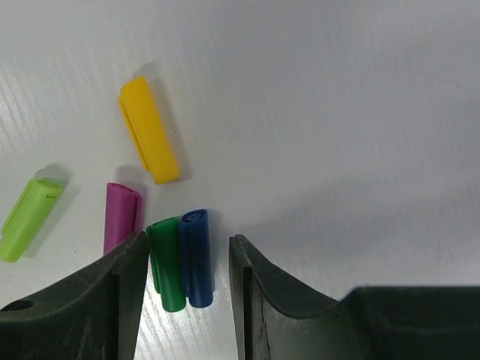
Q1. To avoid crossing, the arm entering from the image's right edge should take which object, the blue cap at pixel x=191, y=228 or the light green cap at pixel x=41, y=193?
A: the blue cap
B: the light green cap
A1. A

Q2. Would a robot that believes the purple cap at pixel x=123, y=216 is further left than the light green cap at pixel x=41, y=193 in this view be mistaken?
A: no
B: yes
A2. B

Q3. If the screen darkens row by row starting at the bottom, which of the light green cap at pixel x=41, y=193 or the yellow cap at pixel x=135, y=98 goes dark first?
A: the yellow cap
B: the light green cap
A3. B

